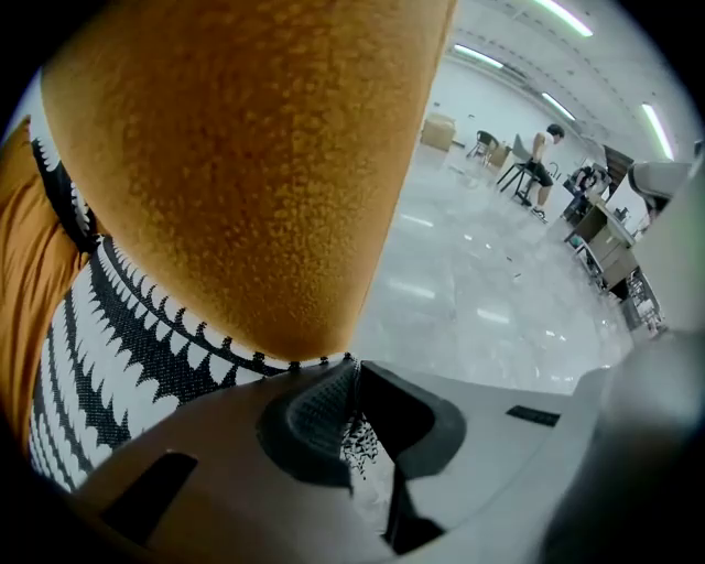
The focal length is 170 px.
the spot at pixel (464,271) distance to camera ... 64 centimeters
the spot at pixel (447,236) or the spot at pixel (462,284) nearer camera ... The spot at pixel (462,284)
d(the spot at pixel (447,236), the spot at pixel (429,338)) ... 57 centimeters
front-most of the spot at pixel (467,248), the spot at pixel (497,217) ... The spot at pixel (467,248)
